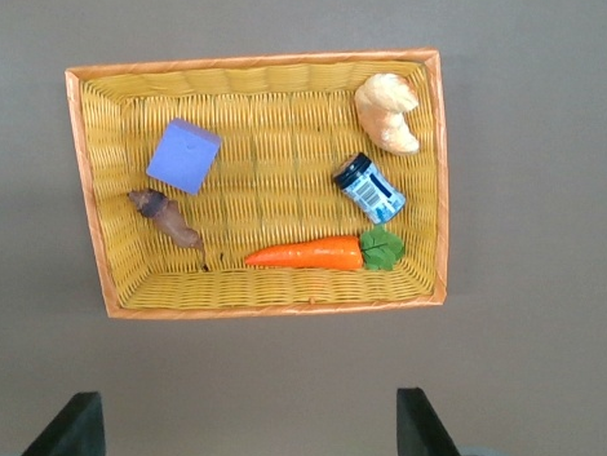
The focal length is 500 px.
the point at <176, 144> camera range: 52.9 cm
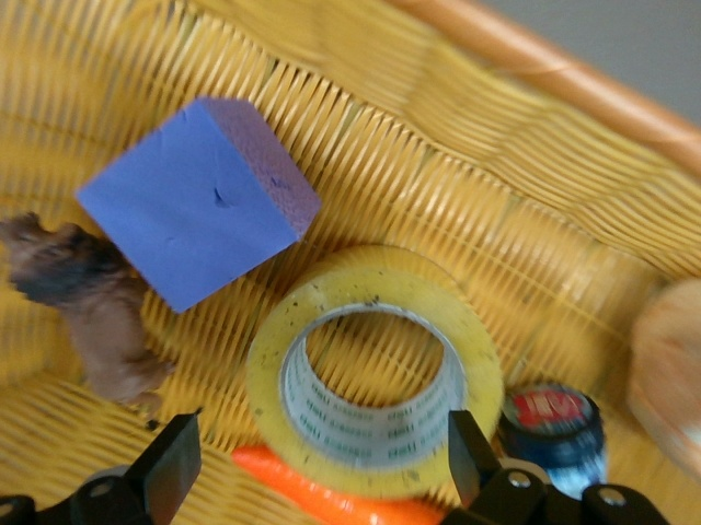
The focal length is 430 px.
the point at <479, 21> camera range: 12.6 cm
